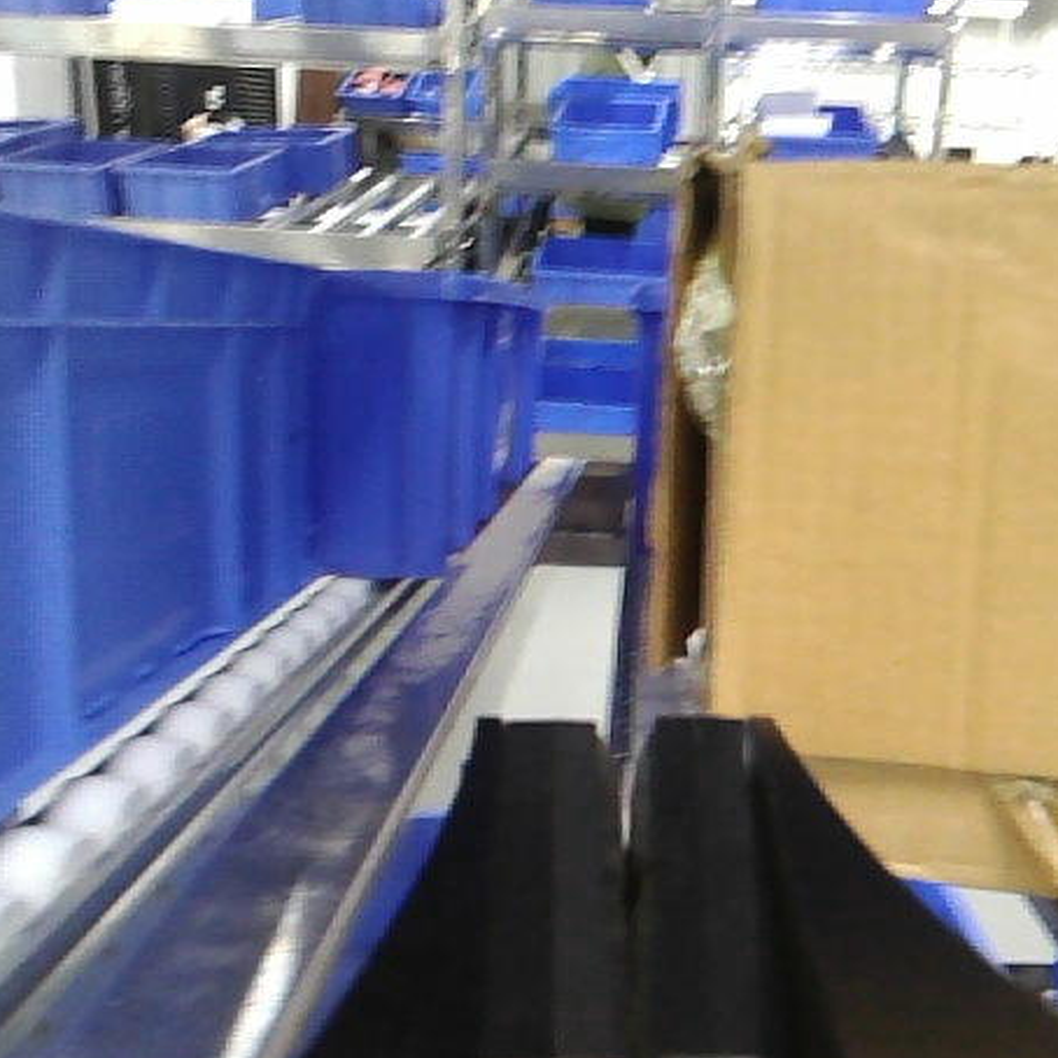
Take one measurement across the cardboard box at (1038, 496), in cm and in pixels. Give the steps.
Physical span ~ 19.5 cm
Endpoints: (1035, 890), (1042, 168)
Span in pixels = sqrt((1042 - 1035)**2 + (890 - 168)**2) = 722 px
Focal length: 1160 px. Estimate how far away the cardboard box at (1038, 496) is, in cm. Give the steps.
Distance = focal length * physical span / span in pixels = 1160 * 19.5 / 722 = 31.3 cm
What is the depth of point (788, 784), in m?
0.10
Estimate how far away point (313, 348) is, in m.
0.60
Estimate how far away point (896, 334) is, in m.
0.30
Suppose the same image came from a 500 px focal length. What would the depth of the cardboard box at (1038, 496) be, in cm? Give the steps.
Distance = focal length * physical span / span in pixels = 500 * 19.5 / 722 = 13.5 cm
